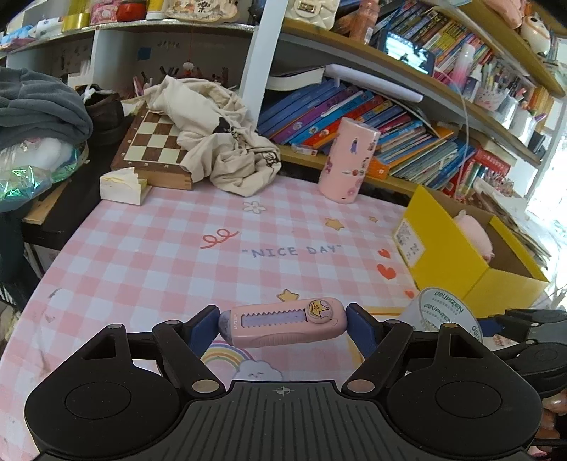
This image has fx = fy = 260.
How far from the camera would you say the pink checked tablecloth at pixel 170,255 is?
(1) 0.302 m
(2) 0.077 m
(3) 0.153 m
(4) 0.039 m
1
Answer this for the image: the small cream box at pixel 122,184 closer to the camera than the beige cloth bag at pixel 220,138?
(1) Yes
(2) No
1
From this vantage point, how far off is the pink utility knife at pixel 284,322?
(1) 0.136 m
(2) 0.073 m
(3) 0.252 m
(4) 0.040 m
1
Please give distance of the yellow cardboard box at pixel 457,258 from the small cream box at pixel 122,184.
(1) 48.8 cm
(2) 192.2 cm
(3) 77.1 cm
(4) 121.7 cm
1
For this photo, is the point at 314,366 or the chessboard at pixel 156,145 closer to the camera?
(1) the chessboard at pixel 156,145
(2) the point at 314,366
2
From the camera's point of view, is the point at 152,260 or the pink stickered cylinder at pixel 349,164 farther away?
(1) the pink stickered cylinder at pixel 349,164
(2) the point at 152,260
1
